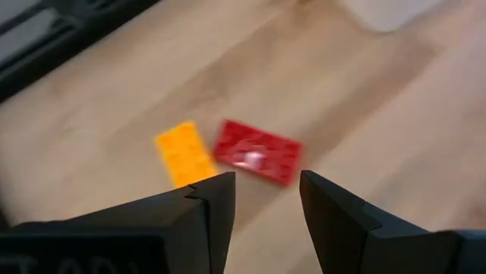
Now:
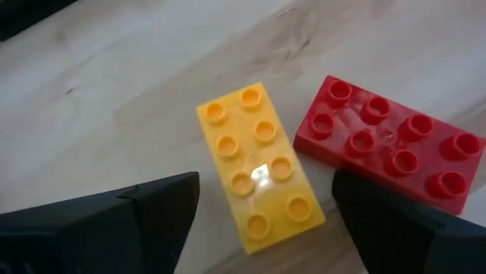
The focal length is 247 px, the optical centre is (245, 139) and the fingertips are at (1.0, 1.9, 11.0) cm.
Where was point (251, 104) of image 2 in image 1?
[186, 134]
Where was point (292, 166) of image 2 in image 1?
[207, 167]
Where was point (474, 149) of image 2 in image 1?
[294, 150]
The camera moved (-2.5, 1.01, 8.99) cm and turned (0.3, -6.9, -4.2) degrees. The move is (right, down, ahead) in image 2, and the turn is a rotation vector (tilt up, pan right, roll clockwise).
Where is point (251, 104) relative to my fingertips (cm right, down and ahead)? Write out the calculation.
In image 1: (186, 134)
Lens distortion: small
Without the rotation = (186, 134) rotated by (-0.3, 6.9, 4.2) degrees = (217, 132)
Shift in x = 217 − 251 = -34 px
Pixels from centre = 217 − 245 = -28 px
Depth = (focal length × move right − pixels from centre × move ahead) ÷ shift = (247 × (-2.5) − (-28) × 8.99) ÷ (-34) = (-617.5 − (-251.72)) ÷ (-34) = -365.78 ÷ (-34) = 10.8 cm
Right of the camera = (x − centre x) × depth ÷ focal length = (251 − 245) × 10.8 ÷ 247 = 0.3 cm
Down from the camera = (y − centre y) × depth ÷ focal length = (104 − 139) × 10.8 ÷ 247 = -1.5 cm
Offset = (right, down, depth) − fingertips = (0.3, -1.5, 10.8) − (1.0, 1.9, 11.0) = (-0.7, -3.4, -0.2) cm
Is that point where the fingertips would close? no
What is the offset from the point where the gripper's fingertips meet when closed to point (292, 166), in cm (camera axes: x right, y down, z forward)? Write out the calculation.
In image 1: (207, 167)
Lens distortion: small
Without the rotation = (207, 167) rotated by (-0.3, 6.9, 4.2) degrees = (235, 166)
Shift in x = 235 − 292 = -57 px
Pixels from centre = 235 − 245 = -10 px
Depth = (focal length × move right − pixels from centre × move ahead) ÷ shift = (247 × (-2.5) − (-10) × 8.99) ÷ (-57) = (-617.5 − (-89.9)) ÷ (-57) = -527.6 ÷ (-57) = 9.3 cm
Right of the camera = (x − centre x) × depth ÷ focal length = (292 − 245) × 9.3 ÷ 247 = 1.8 cm
Down from the camera = (y − centre y) × depth ÷ focal length = (166 − 139) × 9.3 ÷ 247 = 1.0 cm
Offset = (right, down, depth) − fingertips = (1.8, 1.0, 9.3) − (1.0, 1.9, 11.0) = (0.8, -0.9, -1.7) cm
Is that point where the fingertips would close? maybe
